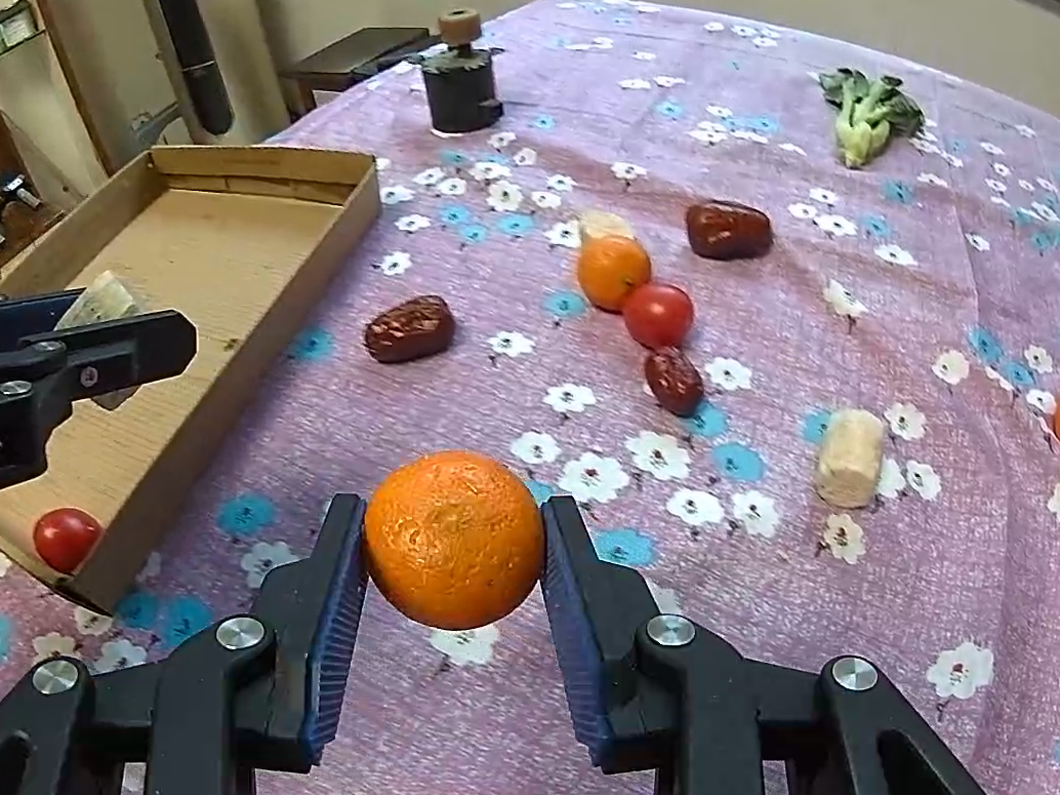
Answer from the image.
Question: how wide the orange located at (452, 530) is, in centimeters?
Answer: My estimate is 3 cm.

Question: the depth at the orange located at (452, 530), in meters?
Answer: Somewhere near 0.10 m.

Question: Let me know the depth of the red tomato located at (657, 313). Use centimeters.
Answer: The camera is 27 cm from the red tomato located at (657, 313).

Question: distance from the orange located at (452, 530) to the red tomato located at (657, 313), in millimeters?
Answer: Around 197 mm, point to point.

